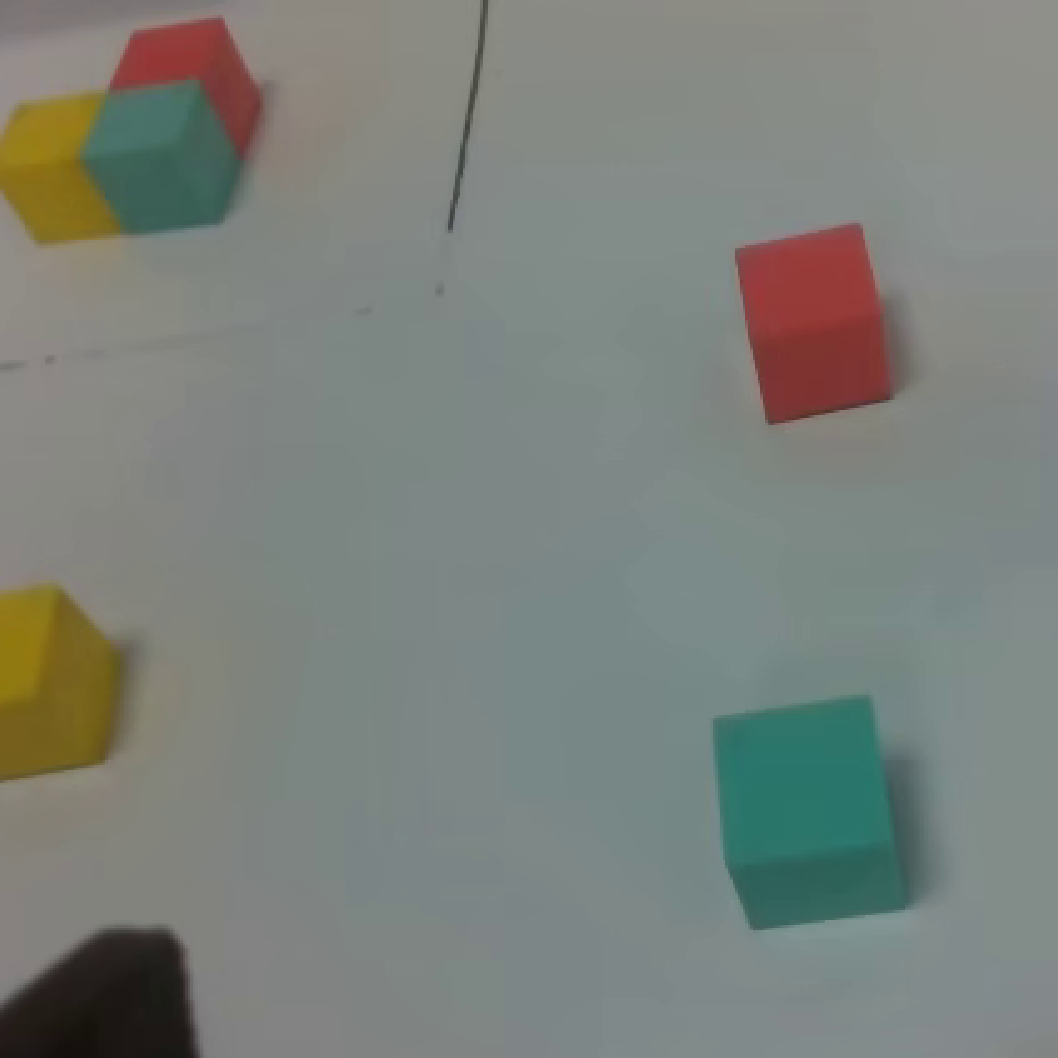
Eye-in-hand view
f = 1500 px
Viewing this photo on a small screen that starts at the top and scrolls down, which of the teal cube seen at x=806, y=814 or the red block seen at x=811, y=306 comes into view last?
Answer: the teal cube
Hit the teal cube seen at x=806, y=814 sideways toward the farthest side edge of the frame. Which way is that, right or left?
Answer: left
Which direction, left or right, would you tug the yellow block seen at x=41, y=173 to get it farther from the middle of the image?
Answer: left
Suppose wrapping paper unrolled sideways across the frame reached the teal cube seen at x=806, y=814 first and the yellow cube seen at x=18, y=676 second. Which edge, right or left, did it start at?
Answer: right
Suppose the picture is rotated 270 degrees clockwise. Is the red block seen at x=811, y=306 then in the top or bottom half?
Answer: top
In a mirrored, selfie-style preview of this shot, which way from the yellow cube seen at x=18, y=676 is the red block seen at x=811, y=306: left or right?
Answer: left
